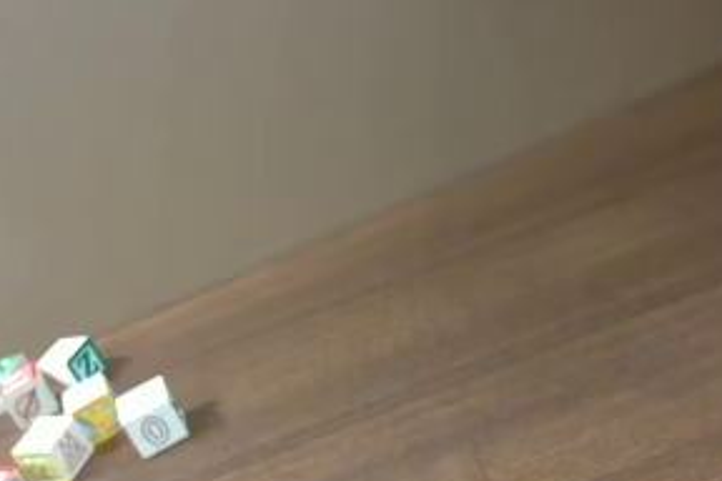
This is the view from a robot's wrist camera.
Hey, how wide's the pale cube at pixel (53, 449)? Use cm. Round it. approx. 4 cm
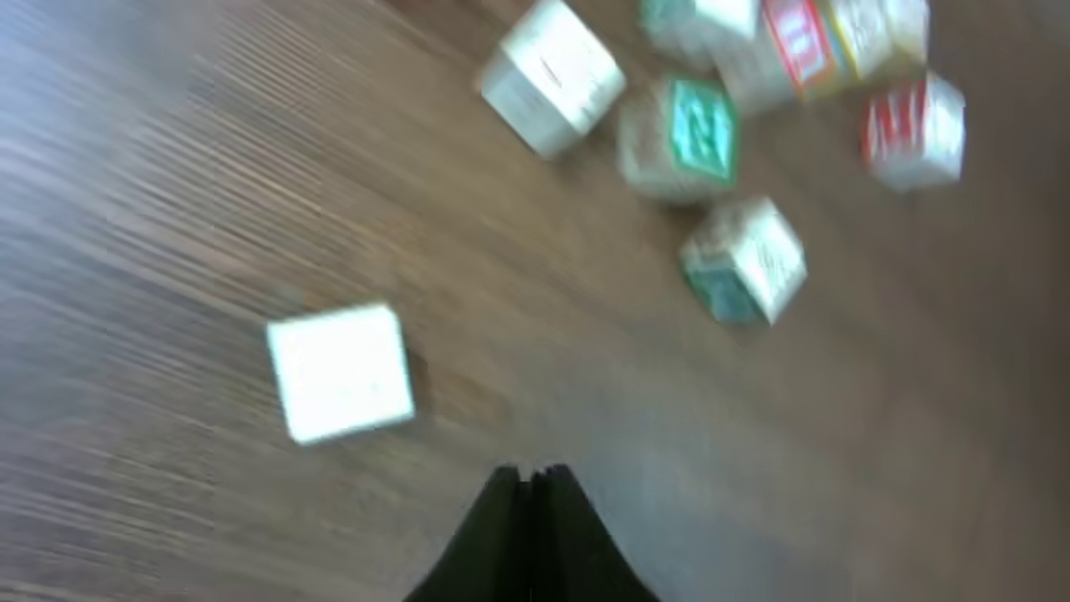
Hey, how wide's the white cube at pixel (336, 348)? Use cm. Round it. approx. 3 cm
